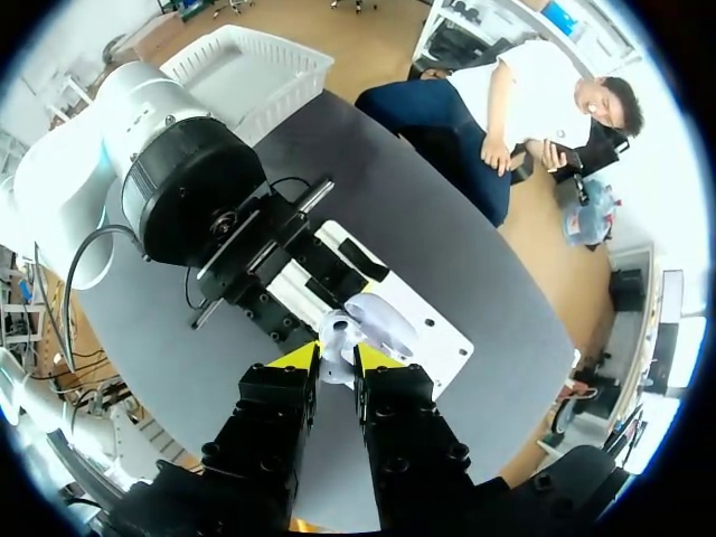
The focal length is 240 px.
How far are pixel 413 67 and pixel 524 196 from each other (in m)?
1.169

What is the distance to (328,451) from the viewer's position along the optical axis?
11.15 inches

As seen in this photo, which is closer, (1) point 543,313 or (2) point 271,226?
(2) point 271,226

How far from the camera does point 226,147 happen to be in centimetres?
7.4

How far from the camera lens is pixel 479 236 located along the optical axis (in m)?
0.345

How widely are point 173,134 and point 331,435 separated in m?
0.388

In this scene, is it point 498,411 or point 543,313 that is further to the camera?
point 543,313

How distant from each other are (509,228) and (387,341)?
1.465m

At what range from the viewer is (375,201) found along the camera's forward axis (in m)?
0.333

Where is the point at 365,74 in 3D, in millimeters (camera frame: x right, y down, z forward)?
(139, -1285, 1254)

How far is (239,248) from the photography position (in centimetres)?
12.9

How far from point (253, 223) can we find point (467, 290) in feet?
1.057

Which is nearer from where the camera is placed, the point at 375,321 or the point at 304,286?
the point at 375,321

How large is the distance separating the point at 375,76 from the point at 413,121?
3.233 feet

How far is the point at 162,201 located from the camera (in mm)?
63

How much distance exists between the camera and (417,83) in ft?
2.105

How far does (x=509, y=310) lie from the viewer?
33.7 cm

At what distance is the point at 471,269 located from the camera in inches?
13.26

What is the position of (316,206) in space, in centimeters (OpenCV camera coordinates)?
(-4.1, -7.6, 32.4)

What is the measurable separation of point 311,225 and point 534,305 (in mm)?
433

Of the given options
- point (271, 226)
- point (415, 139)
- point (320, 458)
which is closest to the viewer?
point (271, 226)

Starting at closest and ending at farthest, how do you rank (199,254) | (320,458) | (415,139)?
(199,254) < (320,458) < (415,139)

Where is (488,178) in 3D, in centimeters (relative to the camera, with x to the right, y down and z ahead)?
(45.9, -26.5, 62.8)
